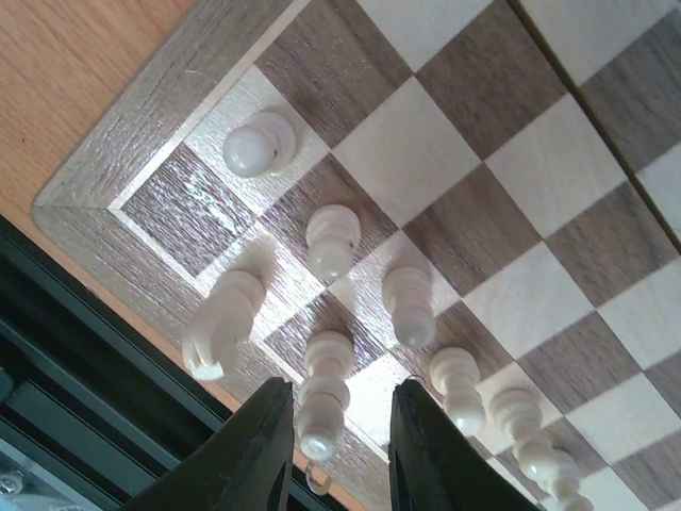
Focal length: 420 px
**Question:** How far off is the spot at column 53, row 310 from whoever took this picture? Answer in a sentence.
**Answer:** The spot at column 53, row 310 is at a depth of 19.3 centimetres.

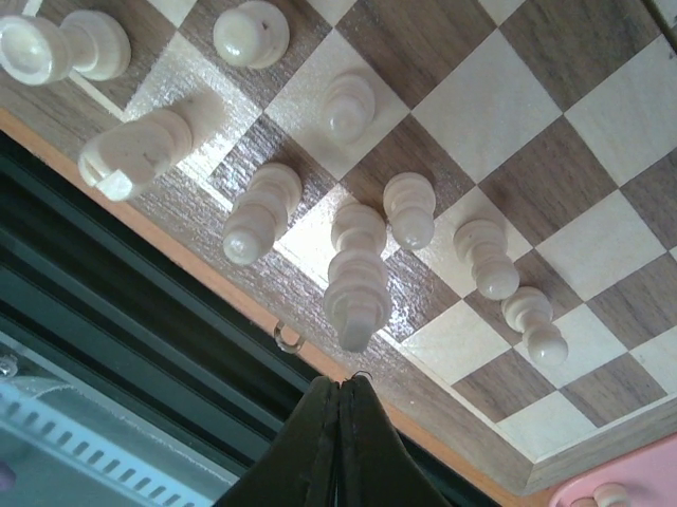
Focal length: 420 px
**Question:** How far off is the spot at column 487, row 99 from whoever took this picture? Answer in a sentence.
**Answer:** The spot at column 487, row 99 is at a depth of 11.5 centimetres.

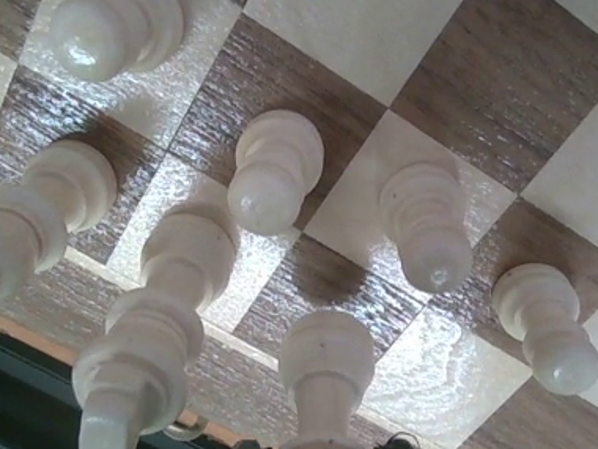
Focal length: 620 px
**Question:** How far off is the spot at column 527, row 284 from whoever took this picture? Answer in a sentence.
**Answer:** The spot at column 527, row 284 is at a depth of 11.8 centimetres.

